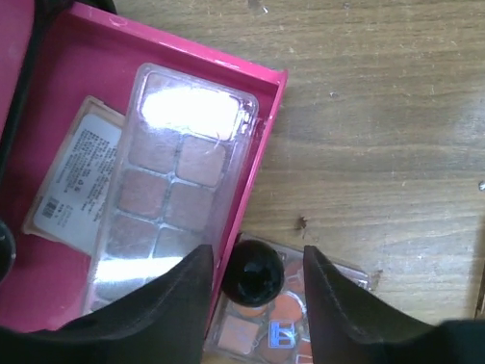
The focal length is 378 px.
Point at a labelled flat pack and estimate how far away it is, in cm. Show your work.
Position in the image: (74, 178)
Opposite edges: (57, 242), (106, 104)
Size in the image = sqrt((106 - 57)^2 + (242 - 104)^2) = 146 px
True size: about 6.7 cm
Distance from the camera = focal length * true size / size in the image = 378 * 6.7 / 146 = 17.3 cm
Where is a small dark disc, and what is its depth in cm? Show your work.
Position in the image: (255, 271)
Opposite edges: (244, 306), (265, 244)
Size in the image = sqrt((265 - 244)^2 + (306 - 244)^2) = 65 px
True size: about 2.9 cm
Distance from the camera = focal length * true size / size in the image = 378 * 2.9 / 65 = 16.9 cm
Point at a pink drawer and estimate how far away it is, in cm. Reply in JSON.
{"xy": [60, 76], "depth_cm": 16.5}
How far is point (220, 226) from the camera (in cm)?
17.1
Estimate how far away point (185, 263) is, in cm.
12.1
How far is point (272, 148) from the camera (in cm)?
19.3
